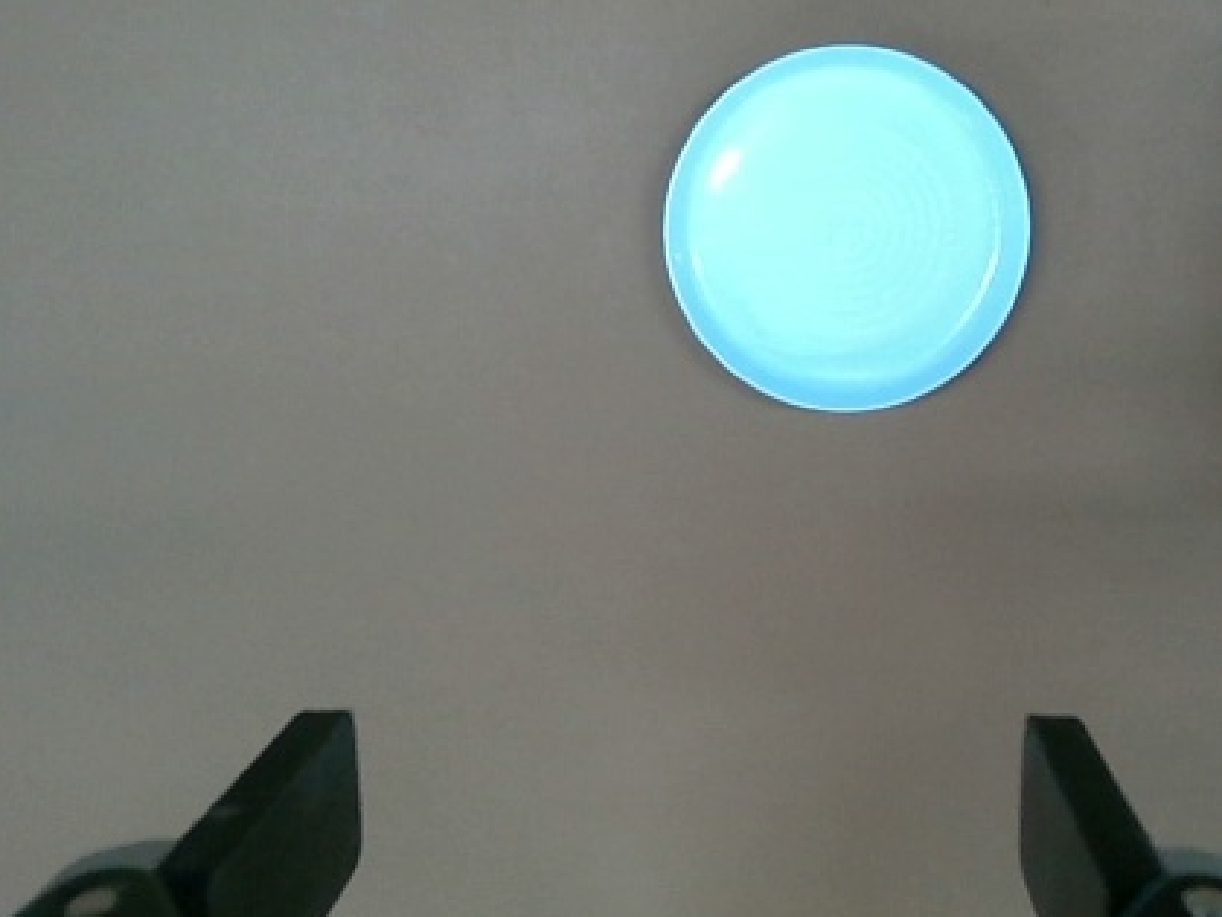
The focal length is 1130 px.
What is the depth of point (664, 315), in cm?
60.3
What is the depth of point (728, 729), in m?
0.629
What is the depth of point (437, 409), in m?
0.617
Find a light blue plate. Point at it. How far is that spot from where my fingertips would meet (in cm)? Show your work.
Where the fingertips would meet: at (689, 779), depth ≈ 16.4 cm
Light blue plate: at (845, 196), depth ≈ 58.4 cm
Forward = object depth − fingertip depth = 58.4 − 16.4 = 42.0 cm
Right of the fingertips ≈ 5.4 cm
Down from the fingertips ≈ -14.3 cm
Total distance = √(forward² + right² + down²) = √(42.0² + 5.4² + (-14.3)²) = 44.7 cm
